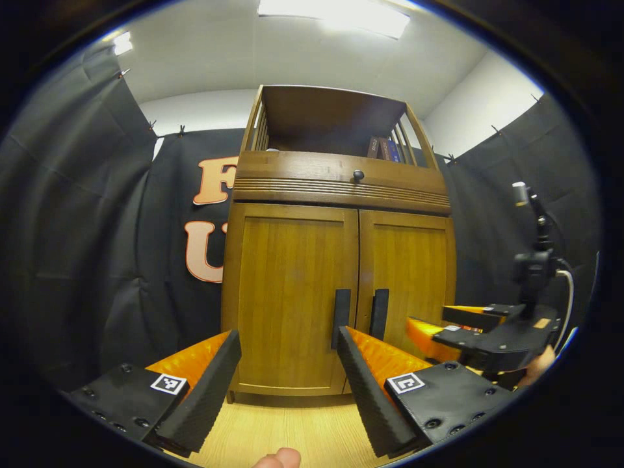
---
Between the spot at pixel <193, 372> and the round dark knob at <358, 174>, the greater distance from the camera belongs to the round dark knob at <358, 174>.
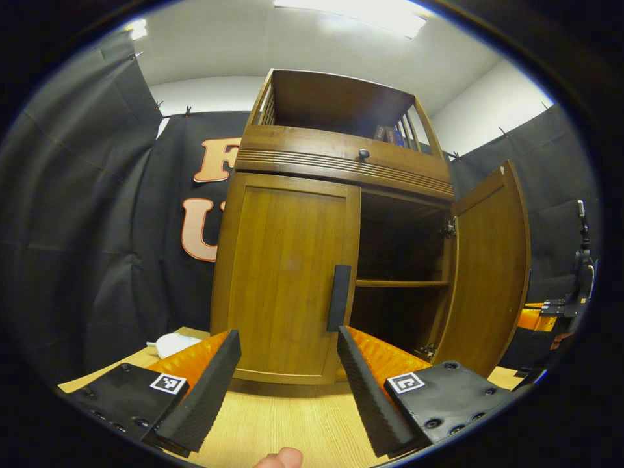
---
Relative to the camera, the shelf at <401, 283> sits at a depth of 16.7in.
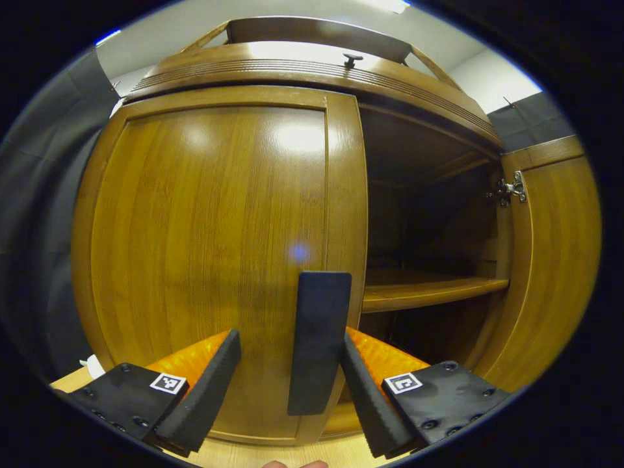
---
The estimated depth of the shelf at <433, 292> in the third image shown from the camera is 7.2in.
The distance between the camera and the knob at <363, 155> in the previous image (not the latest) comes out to 17.1in.
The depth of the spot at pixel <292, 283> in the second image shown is 15.1in.
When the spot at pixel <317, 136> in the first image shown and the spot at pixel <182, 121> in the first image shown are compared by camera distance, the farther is the spot at pixel <182, 121> in the first image shown.
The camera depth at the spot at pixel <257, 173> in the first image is 17.8in.
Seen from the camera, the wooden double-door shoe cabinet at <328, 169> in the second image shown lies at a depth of 17.0in.
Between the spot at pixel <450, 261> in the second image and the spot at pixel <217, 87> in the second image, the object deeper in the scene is the spot at pixel <217, 87> in the second image.
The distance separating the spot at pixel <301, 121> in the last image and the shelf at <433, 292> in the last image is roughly 8.7in.
